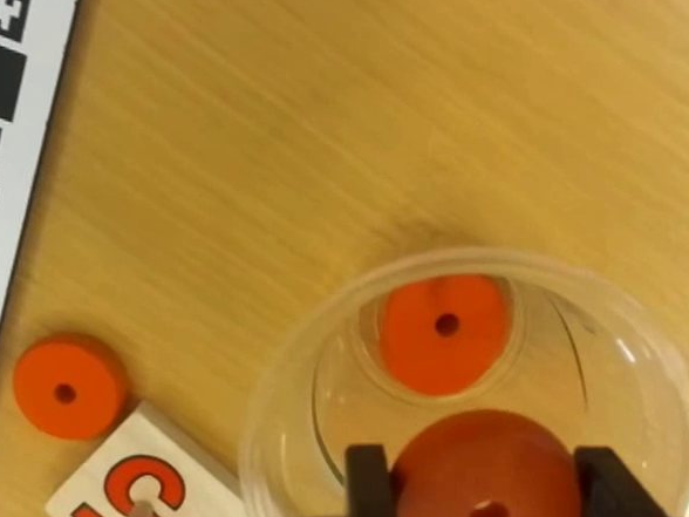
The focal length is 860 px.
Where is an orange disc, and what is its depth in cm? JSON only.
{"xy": [70, 374], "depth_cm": 28.2}
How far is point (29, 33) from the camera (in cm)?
24.5
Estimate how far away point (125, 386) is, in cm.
28.9
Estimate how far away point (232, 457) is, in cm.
30.2
